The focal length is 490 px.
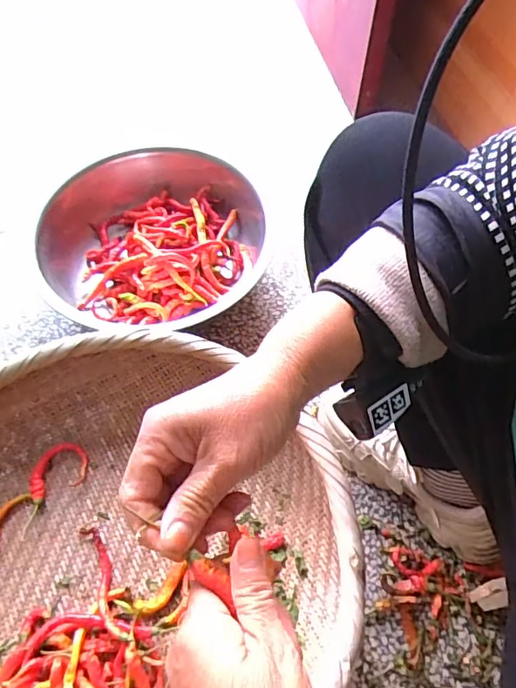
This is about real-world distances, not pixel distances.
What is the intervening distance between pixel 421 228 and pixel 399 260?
0.027m

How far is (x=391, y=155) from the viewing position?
1.401ft

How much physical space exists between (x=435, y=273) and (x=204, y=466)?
0.173 m

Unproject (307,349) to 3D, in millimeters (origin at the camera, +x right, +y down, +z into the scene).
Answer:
(27, 3, 268)

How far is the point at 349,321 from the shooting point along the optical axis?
0.280 m

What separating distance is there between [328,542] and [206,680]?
379 mm

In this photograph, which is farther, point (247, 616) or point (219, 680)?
point (247, 616)

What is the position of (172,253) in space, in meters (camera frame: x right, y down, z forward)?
(-0.136, -0.143, 0.771)

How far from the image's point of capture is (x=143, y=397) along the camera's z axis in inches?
26.18

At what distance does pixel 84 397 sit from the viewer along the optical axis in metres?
0.661

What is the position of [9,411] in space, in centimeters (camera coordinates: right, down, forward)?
(-32.8, 8.9, 64.2)

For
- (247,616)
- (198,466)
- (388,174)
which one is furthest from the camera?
(388,174)

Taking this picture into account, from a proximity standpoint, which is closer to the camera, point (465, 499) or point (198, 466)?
point (198, 466)

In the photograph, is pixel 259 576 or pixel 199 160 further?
pixel 199 160

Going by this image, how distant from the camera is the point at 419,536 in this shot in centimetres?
60.8

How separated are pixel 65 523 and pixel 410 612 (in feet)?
1.428

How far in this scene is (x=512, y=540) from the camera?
324 millimetres

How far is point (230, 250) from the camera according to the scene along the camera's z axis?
32.30 inches

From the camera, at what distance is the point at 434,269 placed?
0.287m

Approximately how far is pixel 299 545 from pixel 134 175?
66.9 cm

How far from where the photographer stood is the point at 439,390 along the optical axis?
397 mm

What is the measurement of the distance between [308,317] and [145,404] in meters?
0.429

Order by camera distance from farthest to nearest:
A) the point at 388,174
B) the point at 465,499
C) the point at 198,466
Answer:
the point at 465,499
the point at 388,174
the point at 198,466
